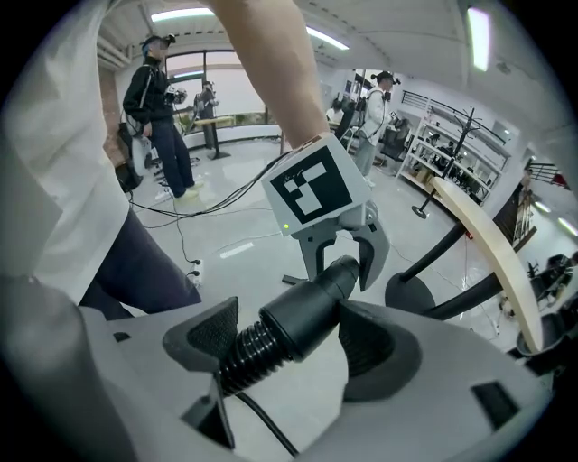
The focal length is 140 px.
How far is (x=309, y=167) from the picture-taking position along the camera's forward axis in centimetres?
9.6

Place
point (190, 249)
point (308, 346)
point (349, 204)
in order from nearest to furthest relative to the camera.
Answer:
point (308, 346) → point (349, 204) → point (190, 249)

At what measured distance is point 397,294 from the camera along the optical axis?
2.573ft

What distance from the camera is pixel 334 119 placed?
215.2 centimetres

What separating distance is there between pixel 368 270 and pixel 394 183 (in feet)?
9.86

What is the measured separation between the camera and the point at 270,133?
3.20m

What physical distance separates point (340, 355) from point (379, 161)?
3863 mm

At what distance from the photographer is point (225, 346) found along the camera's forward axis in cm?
7.9

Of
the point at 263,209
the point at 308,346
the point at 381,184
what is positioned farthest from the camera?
the point at 381,184

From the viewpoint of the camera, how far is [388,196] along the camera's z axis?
1784 millimetres

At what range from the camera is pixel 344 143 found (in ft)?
5.71

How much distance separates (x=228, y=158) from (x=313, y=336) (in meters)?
2.72

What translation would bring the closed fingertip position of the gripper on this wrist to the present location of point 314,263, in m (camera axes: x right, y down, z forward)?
(0.042, -0.012, 0.073)

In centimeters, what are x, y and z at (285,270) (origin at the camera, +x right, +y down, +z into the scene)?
(-1.8, 24.3, 88.7)

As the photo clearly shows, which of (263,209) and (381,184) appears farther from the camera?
(381,184)

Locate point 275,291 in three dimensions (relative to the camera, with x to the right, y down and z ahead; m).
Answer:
(-0.076, 0.347, 0.789)

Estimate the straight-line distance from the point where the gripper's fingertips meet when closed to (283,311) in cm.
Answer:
1.4

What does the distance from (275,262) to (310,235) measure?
790mm

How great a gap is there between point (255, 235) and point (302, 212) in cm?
98.1

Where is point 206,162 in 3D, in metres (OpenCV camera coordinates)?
(-1.402, -1.211, 1.983)

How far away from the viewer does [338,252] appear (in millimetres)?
1019

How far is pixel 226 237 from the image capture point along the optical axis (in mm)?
1015

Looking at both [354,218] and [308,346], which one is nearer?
[308,346]

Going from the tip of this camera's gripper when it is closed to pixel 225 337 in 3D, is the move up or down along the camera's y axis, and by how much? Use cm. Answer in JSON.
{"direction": "down", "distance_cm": 2.4}

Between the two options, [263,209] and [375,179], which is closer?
[263,209]

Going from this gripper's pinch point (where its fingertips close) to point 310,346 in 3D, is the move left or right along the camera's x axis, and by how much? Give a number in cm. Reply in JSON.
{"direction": "right", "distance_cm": 2.3}

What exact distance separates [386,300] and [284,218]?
3.384 ft
